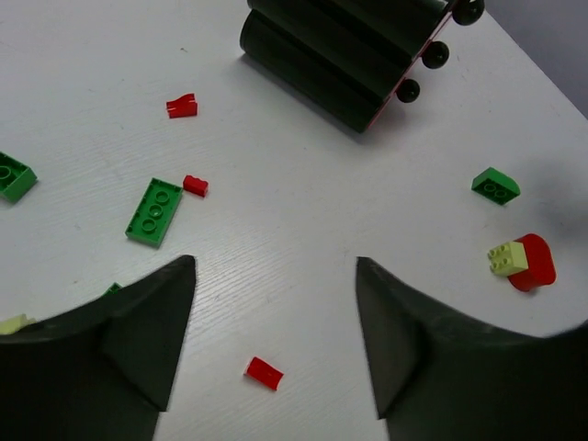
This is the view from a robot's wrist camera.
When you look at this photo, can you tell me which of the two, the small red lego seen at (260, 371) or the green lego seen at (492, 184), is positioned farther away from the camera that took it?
the green lego
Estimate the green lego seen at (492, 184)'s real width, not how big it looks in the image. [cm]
3.7cm
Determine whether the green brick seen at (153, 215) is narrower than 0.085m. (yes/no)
yes
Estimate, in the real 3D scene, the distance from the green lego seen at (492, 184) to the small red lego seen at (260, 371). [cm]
36.8cm
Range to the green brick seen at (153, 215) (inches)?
13.6in
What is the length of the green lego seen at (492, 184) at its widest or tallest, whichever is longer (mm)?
52mm
